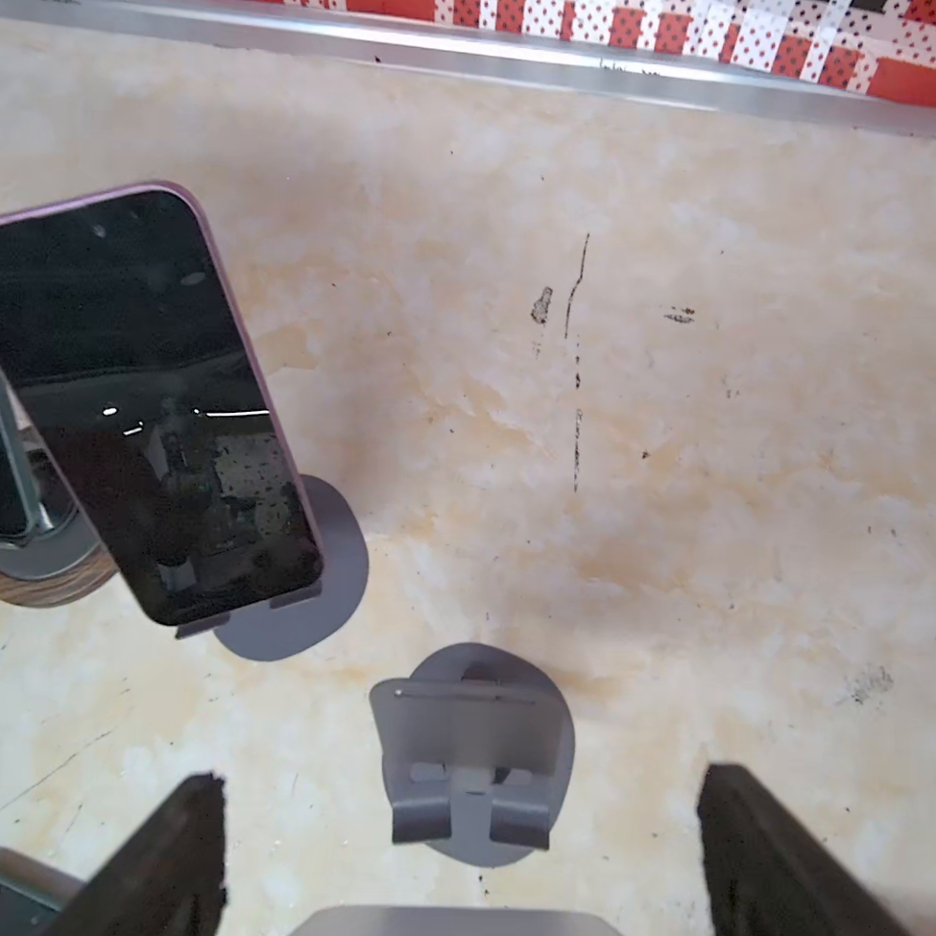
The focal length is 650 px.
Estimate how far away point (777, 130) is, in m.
0.398
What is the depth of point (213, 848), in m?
0.094
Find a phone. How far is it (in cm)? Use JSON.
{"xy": [89, 284], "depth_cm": 18.7}
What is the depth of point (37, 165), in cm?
40.7
